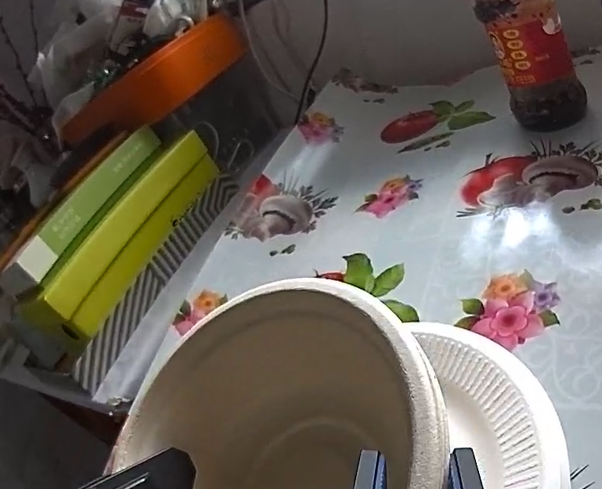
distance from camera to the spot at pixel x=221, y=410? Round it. 18 cm
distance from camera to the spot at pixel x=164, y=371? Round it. 18 cm
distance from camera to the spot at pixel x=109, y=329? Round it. 48 cm
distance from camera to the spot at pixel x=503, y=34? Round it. 31 cm
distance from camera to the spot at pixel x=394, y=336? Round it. 12 cm
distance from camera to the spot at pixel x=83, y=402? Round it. 49 cm
